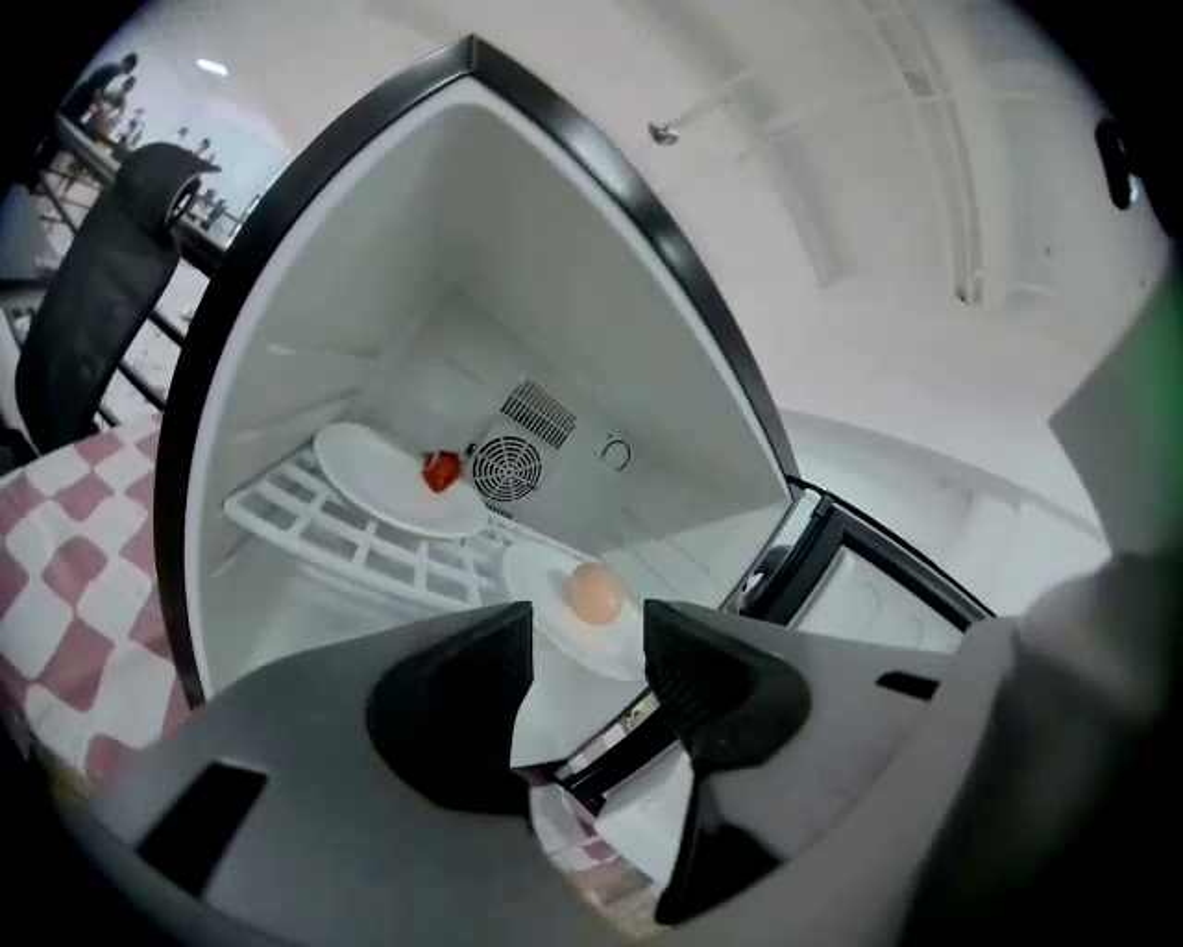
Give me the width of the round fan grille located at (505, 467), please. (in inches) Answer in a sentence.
From the image, the width of the round fan grille located at (505, 467) is estimated at 3.1 in.
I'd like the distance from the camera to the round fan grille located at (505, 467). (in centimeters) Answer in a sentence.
The z-distance from the camera to the round fan grille located at (505, 467) is 30.6 cm.
